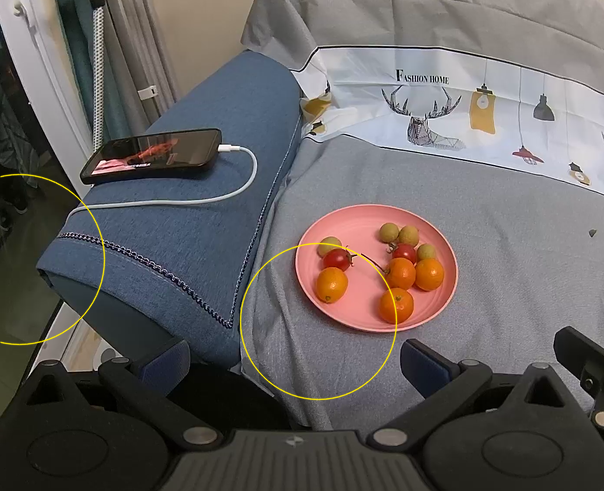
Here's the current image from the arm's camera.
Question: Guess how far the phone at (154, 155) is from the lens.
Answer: roughly 31.3cm

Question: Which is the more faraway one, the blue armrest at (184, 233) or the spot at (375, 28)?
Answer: the spot at (375, 28)

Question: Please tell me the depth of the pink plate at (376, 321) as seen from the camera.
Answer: roughly 34.6cm

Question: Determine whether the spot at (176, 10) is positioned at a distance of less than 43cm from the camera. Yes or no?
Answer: no

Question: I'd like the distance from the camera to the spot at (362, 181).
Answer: roughly 52.3cm

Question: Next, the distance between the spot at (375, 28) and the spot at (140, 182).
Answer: roughly 59.2cm

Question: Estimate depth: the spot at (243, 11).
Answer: roughly 75.5cm

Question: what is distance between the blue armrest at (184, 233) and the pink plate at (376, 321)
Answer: roughly 22.0cm

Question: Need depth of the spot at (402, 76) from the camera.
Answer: roughly 63.9cm

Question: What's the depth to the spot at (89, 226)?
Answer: roughly 25.5cm

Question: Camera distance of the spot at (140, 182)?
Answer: roughly 29.9cm

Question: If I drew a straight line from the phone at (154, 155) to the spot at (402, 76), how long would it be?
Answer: roughly 57.9cm

